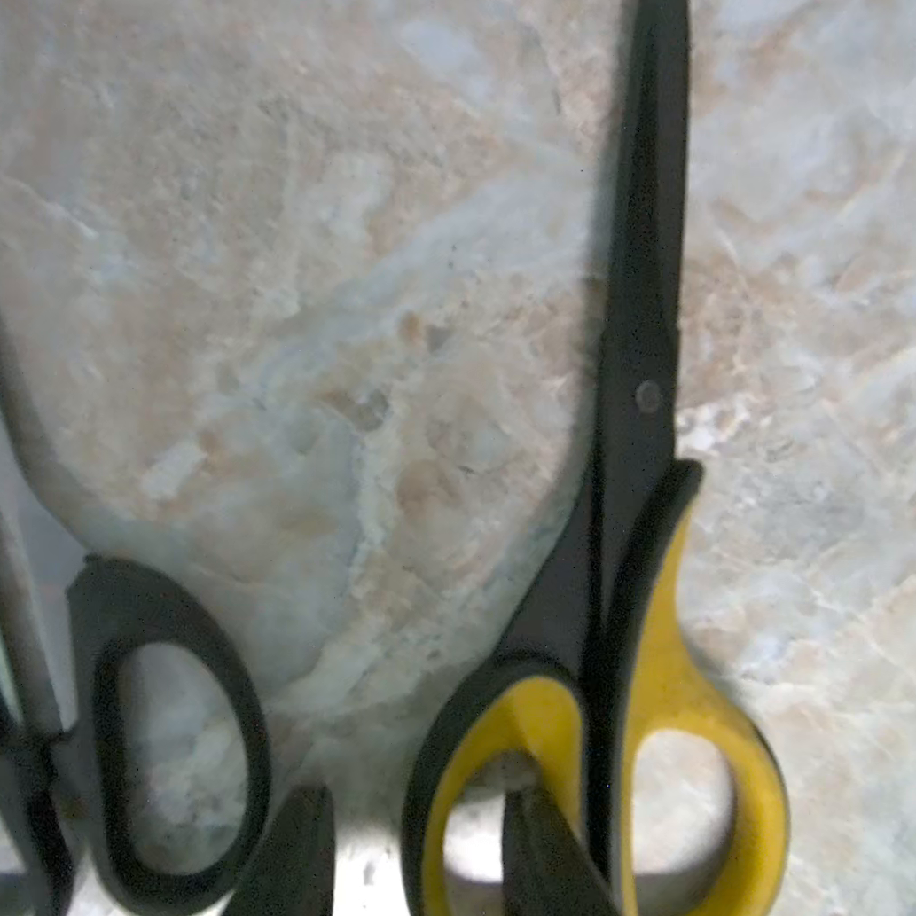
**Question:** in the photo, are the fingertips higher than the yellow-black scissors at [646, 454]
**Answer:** No.

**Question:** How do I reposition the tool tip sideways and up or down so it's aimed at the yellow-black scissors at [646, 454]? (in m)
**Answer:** 0.037 metres to the right and 0.048 metres up.

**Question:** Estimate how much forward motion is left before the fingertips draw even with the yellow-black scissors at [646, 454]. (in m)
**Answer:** 0.026 metres.

